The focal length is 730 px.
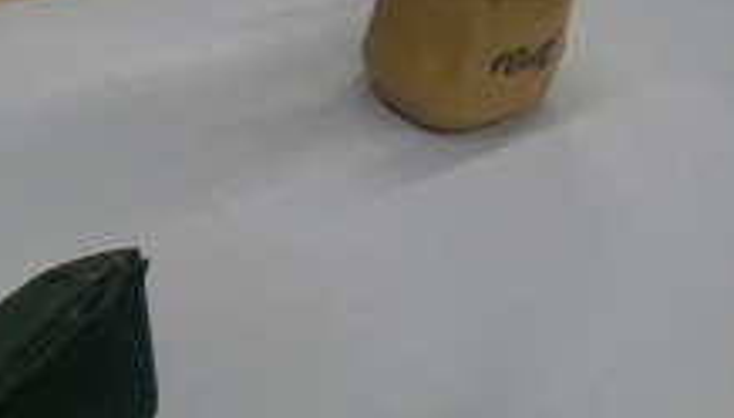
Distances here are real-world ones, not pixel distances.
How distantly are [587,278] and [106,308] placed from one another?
0.195 meters

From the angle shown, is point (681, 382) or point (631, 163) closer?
point (681, 382)

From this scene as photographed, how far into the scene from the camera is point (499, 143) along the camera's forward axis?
30.2 centimetres

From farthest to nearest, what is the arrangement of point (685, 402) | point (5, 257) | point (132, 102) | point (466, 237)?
point (132, 102) → point (466, 237) → point (5, 257) → point (685, 402)

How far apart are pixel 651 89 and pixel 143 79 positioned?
0.768ft

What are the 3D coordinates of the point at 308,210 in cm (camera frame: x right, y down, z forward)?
(-2.0, 0.1, 25.8)

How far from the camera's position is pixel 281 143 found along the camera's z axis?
0.287 m

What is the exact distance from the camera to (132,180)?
0.262 meters

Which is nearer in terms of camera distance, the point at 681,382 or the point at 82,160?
the point at 681,382

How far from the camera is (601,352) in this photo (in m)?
0.221

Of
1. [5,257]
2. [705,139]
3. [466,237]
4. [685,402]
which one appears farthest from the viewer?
[705,139]

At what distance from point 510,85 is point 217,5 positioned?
0.160 metres

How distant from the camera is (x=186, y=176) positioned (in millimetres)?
266

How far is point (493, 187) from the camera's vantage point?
0.278m

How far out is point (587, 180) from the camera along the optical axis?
0.943 ft

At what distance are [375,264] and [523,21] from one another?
11.0 centimetres

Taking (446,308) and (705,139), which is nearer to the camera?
(446,308)

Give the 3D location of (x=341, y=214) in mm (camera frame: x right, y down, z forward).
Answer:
(-8, 2, 259)

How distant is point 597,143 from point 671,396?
12.9 cm

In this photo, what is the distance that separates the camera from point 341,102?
1.022ft

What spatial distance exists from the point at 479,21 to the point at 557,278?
0.320 ft

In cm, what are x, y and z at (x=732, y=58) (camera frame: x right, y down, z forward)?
(19.7, -8.1, 38.3)

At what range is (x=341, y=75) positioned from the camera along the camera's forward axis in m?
0.329
